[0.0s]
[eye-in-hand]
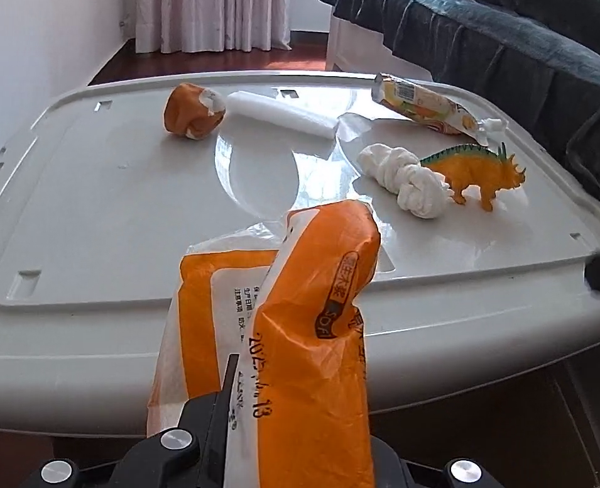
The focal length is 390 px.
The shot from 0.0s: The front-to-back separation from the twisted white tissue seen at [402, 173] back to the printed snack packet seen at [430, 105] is 10.6 cm.
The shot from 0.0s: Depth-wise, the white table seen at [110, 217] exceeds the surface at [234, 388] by 16.9 cm.
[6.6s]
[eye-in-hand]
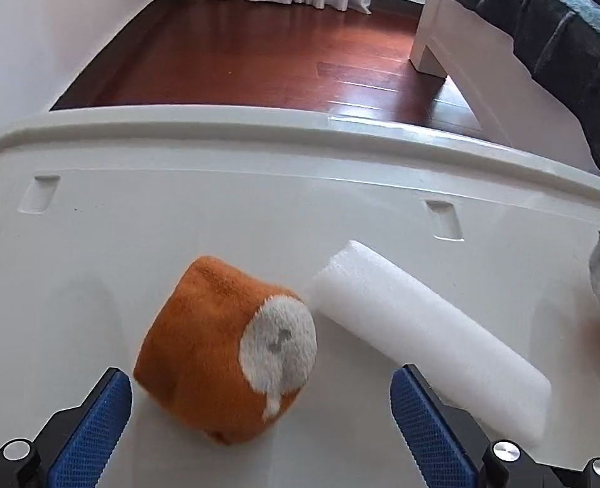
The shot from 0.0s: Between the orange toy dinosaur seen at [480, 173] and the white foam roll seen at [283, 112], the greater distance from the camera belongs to the white foam roll.
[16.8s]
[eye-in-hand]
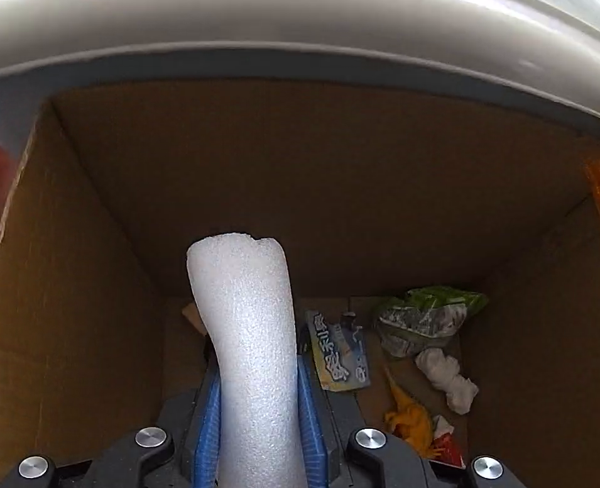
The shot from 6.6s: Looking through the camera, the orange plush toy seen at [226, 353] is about 10.3 cm away.
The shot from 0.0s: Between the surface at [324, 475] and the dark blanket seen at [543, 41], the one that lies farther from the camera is the dark blanket seen at [543, 41].
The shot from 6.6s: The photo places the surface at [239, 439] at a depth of 10.8 cm.
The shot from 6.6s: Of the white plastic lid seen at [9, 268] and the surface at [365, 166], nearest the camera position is the white plastic lid seen at [9, 268].
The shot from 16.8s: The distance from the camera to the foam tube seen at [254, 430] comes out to 8.9 cm.
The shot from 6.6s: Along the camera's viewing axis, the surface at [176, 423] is 12.2 cm out.
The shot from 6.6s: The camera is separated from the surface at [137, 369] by 10.5 cm.
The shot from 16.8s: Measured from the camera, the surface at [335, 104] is 16.3 cm away.
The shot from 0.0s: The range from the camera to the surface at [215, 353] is 10.0 cm.
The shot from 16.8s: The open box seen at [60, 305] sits 15.6 cm from the camera.
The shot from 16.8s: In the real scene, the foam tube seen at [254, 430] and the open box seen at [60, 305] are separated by 12.4 cm, point to point.
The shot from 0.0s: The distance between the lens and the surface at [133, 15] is 159.9 cm.
